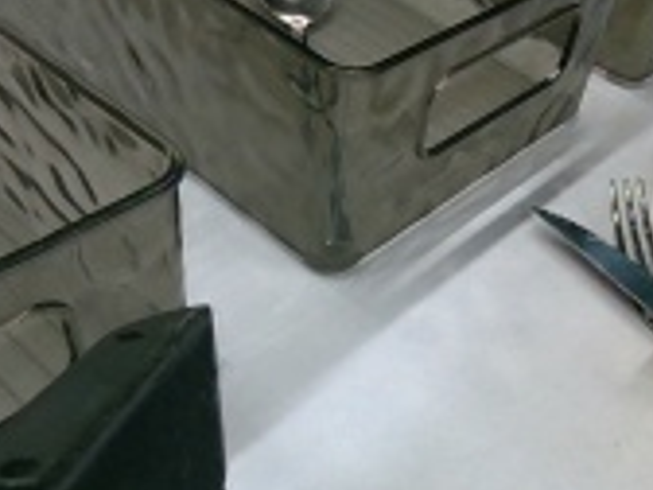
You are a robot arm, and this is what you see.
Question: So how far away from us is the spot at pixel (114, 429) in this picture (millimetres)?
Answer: 76

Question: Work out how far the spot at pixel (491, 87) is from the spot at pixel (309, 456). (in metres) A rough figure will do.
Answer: 0.19

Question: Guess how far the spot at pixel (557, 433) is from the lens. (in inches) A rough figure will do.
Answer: 9

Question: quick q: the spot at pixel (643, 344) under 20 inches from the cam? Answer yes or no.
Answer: Yes.

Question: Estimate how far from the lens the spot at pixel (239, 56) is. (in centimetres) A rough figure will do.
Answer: 25

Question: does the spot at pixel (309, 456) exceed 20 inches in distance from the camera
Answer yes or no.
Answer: No.

